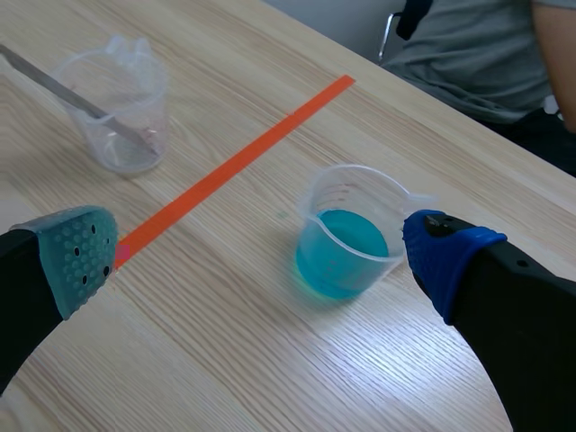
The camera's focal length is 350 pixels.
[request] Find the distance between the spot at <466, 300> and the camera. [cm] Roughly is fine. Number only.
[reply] 9
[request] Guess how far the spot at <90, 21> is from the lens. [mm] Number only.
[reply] 481
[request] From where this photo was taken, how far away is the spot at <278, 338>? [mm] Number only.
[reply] 288
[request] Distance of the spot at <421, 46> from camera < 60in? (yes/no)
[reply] yes
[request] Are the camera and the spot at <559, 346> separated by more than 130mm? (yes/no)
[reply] no
